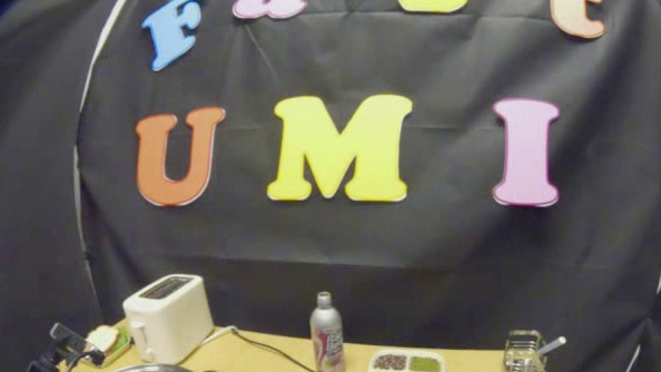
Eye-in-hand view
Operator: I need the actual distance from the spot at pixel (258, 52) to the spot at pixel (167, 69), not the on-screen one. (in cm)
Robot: 35.0 cm.
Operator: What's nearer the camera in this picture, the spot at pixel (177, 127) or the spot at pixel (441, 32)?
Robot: The spot at pixel (441, 32).
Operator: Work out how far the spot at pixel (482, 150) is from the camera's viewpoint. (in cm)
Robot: 79.5 cm.
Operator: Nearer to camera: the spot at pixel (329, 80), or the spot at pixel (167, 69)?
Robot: The spot at pixel (329, 80).
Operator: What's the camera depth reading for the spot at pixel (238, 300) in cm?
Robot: 95.9 cm.
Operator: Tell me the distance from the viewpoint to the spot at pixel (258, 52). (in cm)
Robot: 98.5 cm.
